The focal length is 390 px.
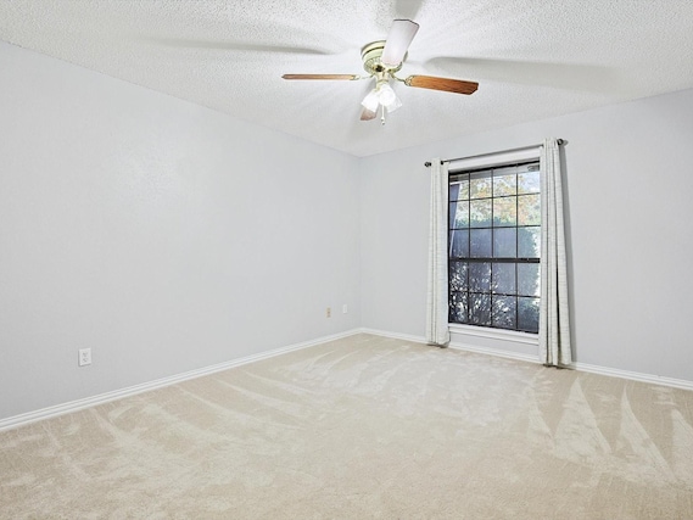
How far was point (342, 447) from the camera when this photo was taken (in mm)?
2171

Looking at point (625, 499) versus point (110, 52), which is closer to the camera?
point (625, 499)

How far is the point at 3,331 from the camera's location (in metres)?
2.45

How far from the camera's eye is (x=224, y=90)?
10.4 feet

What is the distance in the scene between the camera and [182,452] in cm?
213

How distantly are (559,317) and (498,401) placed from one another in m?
1.28

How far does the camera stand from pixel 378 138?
14.5ft

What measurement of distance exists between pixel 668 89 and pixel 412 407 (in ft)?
10.6

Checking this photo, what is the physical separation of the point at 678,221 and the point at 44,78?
191 inches

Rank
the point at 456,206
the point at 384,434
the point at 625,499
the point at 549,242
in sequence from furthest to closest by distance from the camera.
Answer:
the point at 456,206 → the point at 549,242 → the point at 384,434 → the point at 625,499

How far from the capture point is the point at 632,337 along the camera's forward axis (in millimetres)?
3328

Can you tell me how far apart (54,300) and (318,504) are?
2246 mm

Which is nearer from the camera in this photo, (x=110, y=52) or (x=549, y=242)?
(x=110, y=52)

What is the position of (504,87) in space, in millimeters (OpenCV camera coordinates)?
(1280, -1395, 3094)

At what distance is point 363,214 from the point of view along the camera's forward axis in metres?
5.27

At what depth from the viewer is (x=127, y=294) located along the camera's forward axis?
3026 millimetres

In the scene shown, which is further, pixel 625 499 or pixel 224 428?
pixel 224 428

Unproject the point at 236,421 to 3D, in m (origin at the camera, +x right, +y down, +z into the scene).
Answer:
(-0.70, 1.04, 2.51)

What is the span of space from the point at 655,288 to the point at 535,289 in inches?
43.7

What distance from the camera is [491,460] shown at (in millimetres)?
2002

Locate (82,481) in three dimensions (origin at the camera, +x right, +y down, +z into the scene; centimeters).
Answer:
(-126, 105, 186)

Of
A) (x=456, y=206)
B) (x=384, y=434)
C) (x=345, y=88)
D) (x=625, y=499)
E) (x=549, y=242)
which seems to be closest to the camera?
(x=625, y=499)

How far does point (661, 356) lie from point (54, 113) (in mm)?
4995
